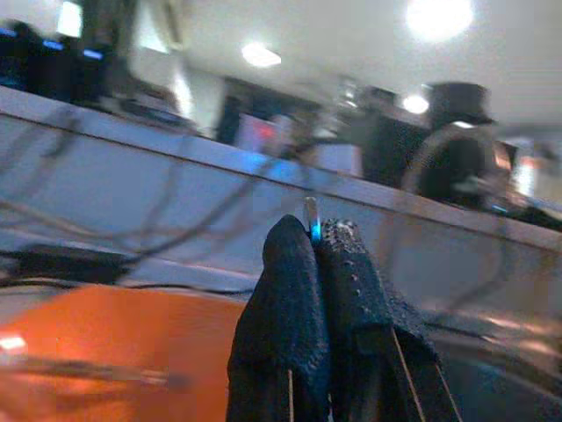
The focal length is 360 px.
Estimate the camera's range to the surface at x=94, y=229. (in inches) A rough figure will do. The surface at x=94, y=229 sits about 21 inches away.
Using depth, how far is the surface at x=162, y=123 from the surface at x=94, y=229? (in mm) 191 millimeters or so.
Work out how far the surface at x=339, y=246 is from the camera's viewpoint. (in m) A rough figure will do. Roughly 0.08 meters.
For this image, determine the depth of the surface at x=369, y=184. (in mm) About 581 millimeters from the camera.
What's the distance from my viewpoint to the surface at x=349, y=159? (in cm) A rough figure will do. 55 centimeters, roughly.
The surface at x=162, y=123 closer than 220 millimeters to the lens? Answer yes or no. no
